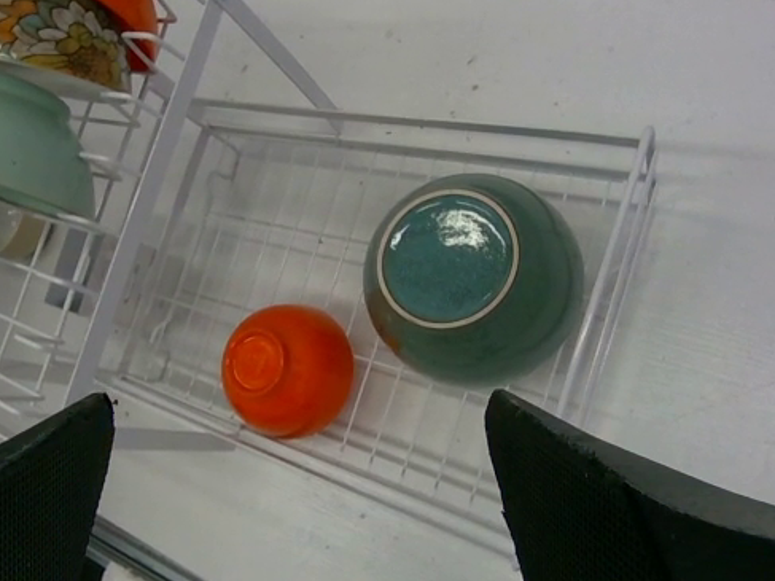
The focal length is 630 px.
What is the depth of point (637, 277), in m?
0.455
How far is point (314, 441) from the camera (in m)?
0.547
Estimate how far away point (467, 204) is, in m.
0.403
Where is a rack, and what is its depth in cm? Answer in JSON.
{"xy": [241, 207], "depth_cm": 63.9}
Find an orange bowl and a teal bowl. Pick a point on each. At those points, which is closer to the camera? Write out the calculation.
Orange bowl: pixel (287, 360), depth ≈ 46.9 cm
Teal bowl: pixel (475, 260), depth ≈ 39.4 cm
Comparison: 39.4 < 46.9
Closer: teal bowl
